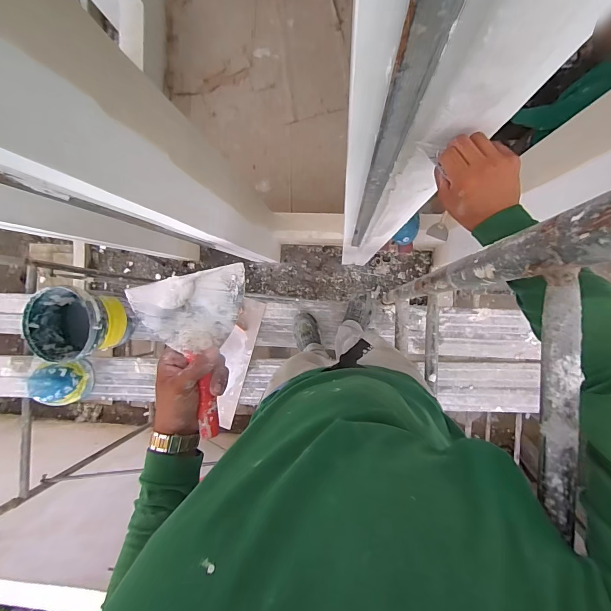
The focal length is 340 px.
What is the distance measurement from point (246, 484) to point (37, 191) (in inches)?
32.18

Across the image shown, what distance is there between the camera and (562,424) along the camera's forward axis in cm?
25.6

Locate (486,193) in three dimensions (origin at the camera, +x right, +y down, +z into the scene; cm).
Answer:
(21.6, -13.3, 41.1)

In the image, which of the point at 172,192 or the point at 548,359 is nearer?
the point at 548,359

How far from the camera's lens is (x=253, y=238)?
265.9 cm

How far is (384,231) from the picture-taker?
1.23m

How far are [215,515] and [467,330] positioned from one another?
138.2 cm

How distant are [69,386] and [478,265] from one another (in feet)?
6.07

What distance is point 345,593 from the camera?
0.616 feet

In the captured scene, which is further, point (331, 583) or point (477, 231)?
point (477, 231)

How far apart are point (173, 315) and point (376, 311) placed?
114.0 centimetres

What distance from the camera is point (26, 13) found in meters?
0.65

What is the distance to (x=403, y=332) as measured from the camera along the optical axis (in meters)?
1.04

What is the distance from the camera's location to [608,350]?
0.34m

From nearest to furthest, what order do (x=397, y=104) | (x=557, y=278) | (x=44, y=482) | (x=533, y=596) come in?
1. (x=533, y=596)
2. (x=557, y=278)
3. (x=397, y=104)
4. (x=44, y=482)

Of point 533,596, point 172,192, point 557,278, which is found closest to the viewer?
point 533,596

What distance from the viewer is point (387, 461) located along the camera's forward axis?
11.01 inches

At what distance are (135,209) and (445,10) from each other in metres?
1.03

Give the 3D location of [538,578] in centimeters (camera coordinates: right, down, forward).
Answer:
(12.4, 14.6, 18.4)

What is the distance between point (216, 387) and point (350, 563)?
10.43 inches

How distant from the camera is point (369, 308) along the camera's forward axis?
4.794 feet

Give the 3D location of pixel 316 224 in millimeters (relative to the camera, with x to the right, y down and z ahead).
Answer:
(86, -642, 2729)
